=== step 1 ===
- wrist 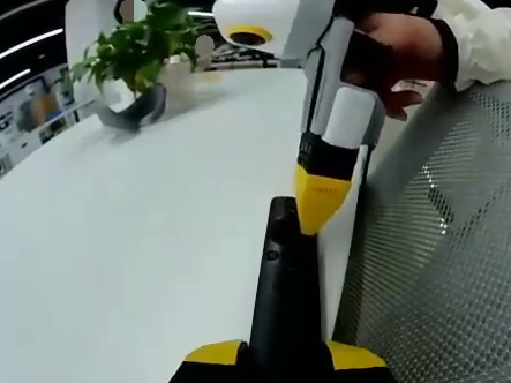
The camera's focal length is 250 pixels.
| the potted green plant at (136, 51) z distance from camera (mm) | 458 |
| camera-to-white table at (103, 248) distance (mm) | 198 |
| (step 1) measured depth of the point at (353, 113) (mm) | 110 |
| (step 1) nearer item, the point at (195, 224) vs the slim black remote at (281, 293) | slim black remote at (281, 293) |
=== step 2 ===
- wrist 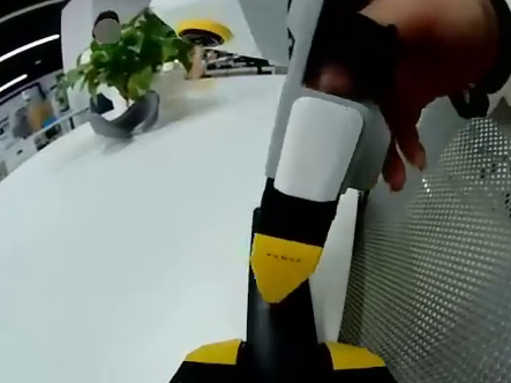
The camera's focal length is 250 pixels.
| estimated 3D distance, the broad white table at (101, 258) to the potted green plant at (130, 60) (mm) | 474 |
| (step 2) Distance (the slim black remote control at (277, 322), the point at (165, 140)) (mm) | 416 |
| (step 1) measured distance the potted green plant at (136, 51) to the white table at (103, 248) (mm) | 484 |
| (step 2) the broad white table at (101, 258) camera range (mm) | 190 |
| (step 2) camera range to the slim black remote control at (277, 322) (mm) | 105 |
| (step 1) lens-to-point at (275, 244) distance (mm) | 153 |
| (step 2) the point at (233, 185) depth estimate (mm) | 273 |
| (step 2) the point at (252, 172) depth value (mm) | 294 |
